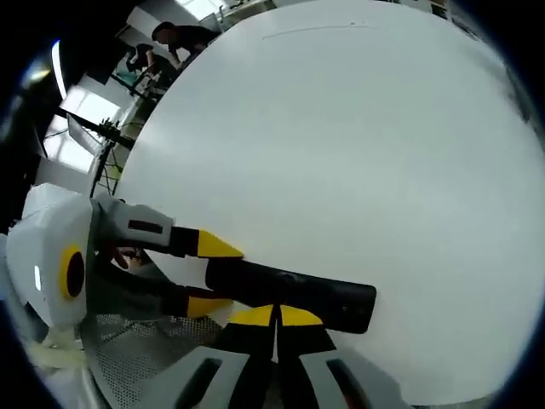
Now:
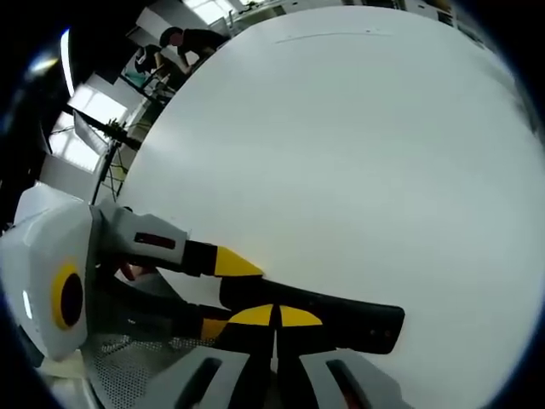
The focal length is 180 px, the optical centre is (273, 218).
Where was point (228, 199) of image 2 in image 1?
[213, 187]
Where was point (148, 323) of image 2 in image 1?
[137, 301]
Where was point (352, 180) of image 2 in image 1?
[328, 164]
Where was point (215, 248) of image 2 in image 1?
[197, 232]
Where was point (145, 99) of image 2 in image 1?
[137, 97]
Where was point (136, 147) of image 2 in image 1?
[130, 146]
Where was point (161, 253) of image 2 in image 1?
[150, 237]
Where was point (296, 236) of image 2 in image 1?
[274, 218]
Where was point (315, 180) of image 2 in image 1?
[292, 165]
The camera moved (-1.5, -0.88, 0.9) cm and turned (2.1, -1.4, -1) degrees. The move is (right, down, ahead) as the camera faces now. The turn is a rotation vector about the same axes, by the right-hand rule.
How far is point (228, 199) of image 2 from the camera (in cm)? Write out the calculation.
Same point in image 1: (213, 187)
Lens distortion: small
Corrected for the turn = (213, 187) rotated by (-2.1, 1.4, 1) degrees = (219, 193)
Disparity in x = 219 - 228 = -9 px, too small to triangulate
Depth by eye: about 19.5 cm
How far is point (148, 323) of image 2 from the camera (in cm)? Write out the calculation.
Same point in image 1: (137, 301)
Lens distortion: too large to triangulate
Depth by eye: about 8.9 cm
